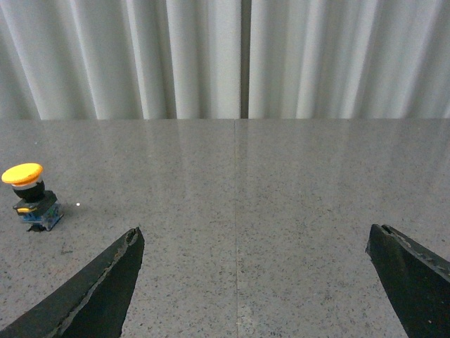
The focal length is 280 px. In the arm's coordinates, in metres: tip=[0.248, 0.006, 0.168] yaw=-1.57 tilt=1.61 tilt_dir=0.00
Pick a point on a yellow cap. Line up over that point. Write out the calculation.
Yellow cap: pixel (24, 174)
Going straight down, the gripper lands: below the image
Gap right in the image: about -0.237 m
Gap up in the image: about 0.198 m
Image right, in the arm's axes = (cos(yaw), sin(yaw)) = (cos(-1.57), sin(-1.57)) = (0.001, -1.000)
Image up, in the arm's axes = (-sin(yaw), cos(yaw)) = (1.000, 0.001)
Move = gap right * image right + gap up * image up = -0.237 * (0.001, -1.000) + 0.198 * (1.000, 0.001) = (0.198, 0.237) m
New position = tip + move = (0.248, 0.006) + (0.198, 0.237) = (0.446, 0.243) m
Distance to move = sqrt(0.198^2 + 0.237^2) = 0.309 m
Lined up before moving (within 0.02 m)? 0.309 >= 0.02, so no
